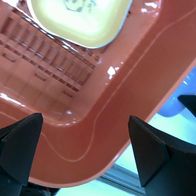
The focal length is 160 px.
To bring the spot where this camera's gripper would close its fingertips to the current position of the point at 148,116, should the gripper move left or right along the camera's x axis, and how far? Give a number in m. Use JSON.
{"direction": "right", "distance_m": 0.079}

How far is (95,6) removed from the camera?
0.864ft

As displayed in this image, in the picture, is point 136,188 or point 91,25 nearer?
point 91,25

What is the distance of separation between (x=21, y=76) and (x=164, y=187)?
11.46 inches

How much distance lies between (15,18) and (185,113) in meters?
0.457

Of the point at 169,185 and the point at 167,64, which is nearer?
the point at 169,185

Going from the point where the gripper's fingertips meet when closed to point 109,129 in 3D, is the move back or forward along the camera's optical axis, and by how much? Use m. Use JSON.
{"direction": "forward", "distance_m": 0.118}

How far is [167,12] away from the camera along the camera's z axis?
294 millimetres

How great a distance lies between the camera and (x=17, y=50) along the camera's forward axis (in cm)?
27.9

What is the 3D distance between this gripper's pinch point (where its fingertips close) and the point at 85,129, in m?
0.177

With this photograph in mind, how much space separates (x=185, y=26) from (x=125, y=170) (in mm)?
395

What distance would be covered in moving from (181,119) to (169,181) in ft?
1.414

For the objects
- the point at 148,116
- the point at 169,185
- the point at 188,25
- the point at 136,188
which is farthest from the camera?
the point at 136,188

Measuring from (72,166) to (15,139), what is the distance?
172 millimetres

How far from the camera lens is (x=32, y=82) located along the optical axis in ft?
0.995

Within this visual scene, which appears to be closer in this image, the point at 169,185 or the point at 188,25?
the point at 169,185

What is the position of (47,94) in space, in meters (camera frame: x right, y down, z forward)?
(-0.102, -0.006, 0.318)

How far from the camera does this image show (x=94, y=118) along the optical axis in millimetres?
321

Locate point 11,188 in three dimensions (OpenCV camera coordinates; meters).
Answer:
(-0.052, 0.054, 0.092)

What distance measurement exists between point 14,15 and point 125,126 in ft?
0.839

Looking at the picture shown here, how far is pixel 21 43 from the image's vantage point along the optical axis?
0.908 feet

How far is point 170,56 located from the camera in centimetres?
24.0

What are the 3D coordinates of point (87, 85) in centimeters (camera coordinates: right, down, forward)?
(-2.3, -2.5, 33.4)

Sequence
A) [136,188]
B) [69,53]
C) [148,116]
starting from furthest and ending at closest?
1. [136,188]
2. [69,53]
3. [148,116]

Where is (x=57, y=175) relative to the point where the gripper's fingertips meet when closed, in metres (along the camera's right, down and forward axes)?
(-0.046, 0.095, 0.079)

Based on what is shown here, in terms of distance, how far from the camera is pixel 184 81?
1.271 ft

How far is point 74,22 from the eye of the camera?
0.863 feet
